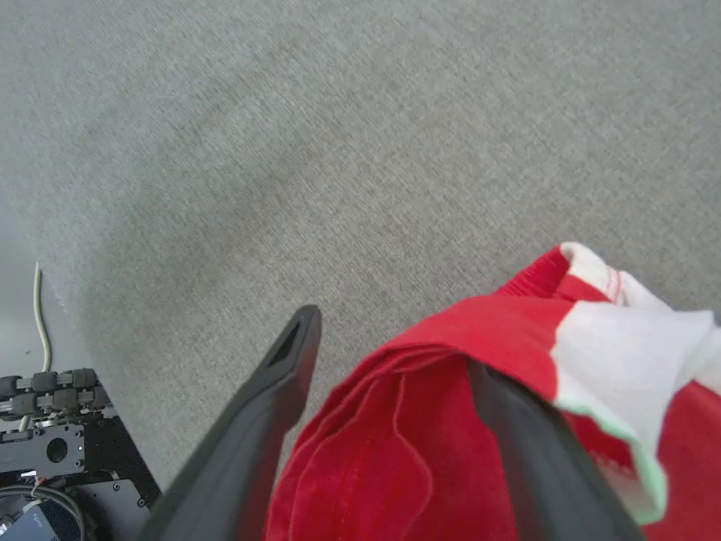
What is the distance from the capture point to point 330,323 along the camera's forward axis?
0.162 metres

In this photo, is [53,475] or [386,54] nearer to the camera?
[386,54]

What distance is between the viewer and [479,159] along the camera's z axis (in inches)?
6.27

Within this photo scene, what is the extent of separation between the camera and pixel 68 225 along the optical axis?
0.722 ft

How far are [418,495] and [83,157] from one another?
0.246 meters

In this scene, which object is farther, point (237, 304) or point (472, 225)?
point (237, 304)

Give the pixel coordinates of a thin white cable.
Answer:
(40, 322)

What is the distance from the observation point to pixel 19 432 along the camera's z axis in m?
0.416

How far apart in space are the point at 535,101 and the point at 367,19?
0.313ft

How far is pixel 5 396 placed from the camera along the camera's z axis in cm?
41.1

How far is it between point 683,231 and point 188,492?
0.184 m

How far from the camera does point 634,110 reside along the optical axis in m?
0.155

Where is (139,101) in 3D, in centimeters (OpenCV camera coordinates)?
(-12.3, -9.4, 21.3)

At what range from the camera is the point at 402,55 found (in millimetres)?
178

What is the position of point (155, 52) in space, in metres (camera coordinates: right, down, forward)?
(-0.117, -0.124, 0.217)

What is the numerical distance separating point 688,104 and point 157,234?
26.2 centimetres

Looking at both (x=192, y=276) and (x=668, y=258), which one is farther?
(x=192, y=276)

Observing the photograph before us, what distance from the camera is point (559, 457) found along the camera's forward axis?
0.200 feet
